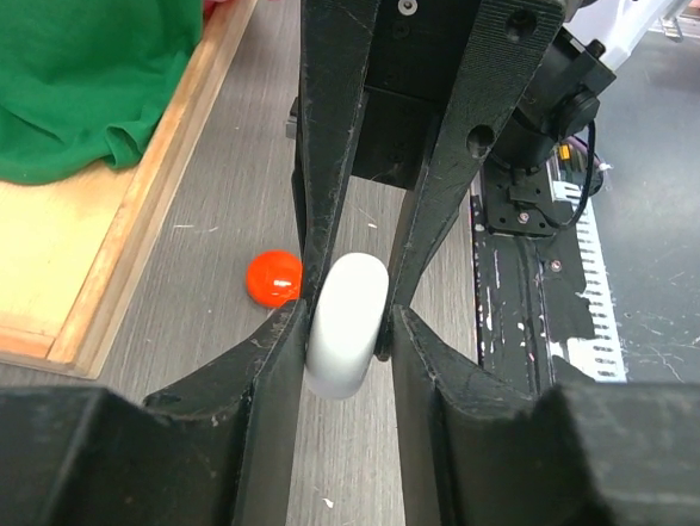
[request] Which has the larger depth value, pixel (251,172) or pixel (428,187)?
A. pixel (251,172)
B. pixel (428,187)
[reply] A. pixel (251,172)
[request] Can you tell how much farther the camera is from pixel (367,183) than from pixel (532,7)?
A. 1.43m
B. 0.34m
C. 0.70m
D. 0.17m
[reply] B. 0.34m
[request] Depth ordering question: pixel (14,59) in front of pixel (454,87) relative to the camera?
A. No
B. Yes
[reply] A. No
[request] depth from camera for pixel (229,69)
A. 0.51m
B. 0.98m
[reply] A. 0.51m
